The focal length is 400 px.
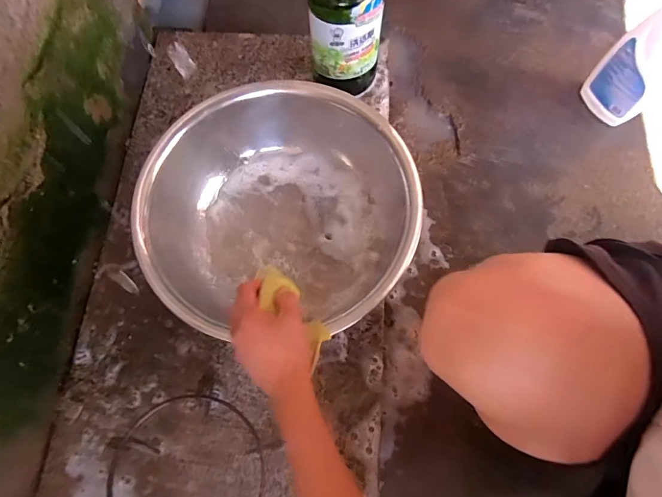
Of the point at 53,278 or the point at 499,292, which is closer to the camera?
the point at 499,292

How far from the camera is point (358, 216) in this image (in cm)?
60.7

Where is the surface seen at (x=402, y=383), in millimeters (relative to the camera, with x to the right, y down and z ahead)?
(105, 197, 578)

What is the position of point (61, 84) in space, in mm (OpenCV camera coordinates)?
(-365, -222, 539)

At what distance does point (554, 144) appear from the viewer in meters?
0.686

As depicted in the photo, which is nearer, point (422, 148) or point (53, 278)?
point (53, 278)

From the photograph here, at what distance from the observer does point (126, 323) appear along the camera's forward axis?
584mm

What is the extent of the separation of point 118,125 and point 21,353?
0.380 m

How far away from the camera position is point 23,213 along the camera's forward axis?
1.581ft

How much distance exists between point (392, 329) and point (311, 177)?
27.1cm

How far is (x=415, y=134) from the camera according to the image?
71.0 centimetres

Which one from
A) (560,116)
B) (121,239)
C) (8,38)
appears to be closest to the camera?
(8,38)

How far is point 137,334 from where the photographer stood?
1.903ft

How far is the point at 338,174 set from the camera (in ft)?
2.065

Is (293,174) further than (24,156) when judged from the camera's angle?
Yes

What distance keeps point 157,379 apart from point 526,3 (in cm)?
93.2

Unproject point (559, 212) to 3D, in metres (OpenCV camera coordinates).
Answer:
(0.376, -0.059, 0.652)

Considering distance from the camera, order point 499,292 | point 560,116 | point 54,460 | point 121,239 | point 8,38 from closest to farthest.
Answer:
point 499,292 < point 8,38 < point 54,460 < point 121,239 < point 560,116

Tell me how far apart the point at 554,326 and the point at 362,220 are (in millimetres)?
404

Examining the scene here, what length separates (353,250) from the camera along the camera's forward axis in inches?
23.15

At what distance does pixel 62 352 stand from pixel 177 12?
75.9cm

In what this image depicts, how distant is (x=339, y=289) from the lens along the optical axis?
0.566 meters

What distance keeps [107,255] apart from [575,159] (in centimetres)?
79.2
